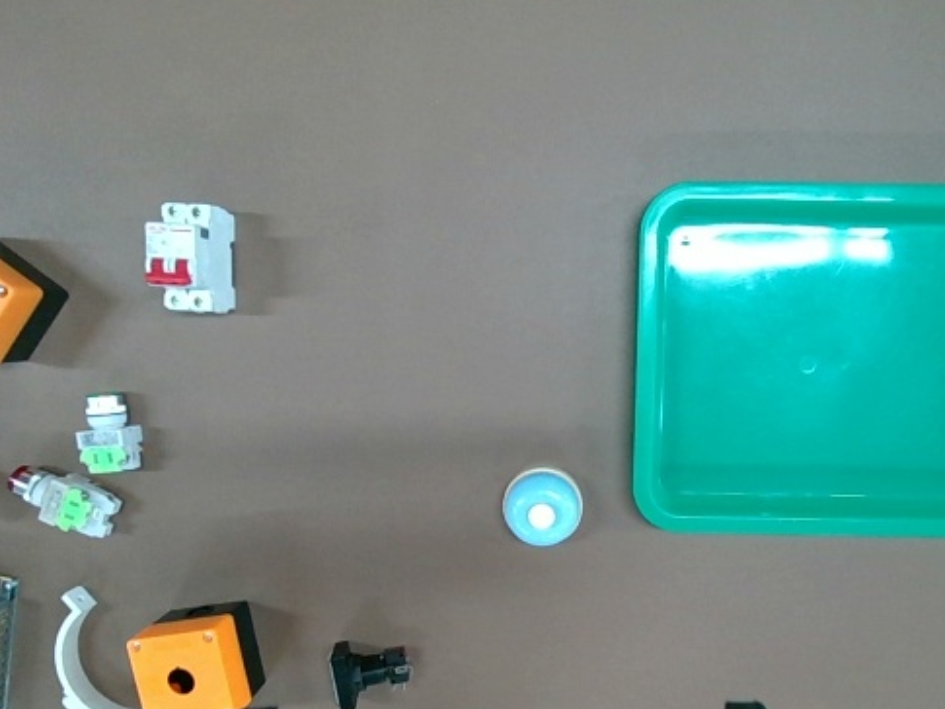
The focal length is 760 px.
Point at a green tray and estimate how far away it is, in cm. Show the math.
Pixel: (862, 351)
Edge pixels: (861, 532), (866, 186)
Apparent size = sqrt((866 - 861)^2 + (532 - 186)^2) = 346 px
True size: about 26.0 cm
Distance = focal length * true size / apparent size = 760 * 26.0 / 346 = 57.1 cm
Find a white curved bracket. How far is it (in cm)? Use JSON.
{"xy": [82, 698], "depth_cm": 63.4}
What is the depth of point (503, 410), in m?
0.605
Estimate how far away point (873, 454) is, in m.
0.601
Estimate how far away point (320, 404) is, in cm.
60.9
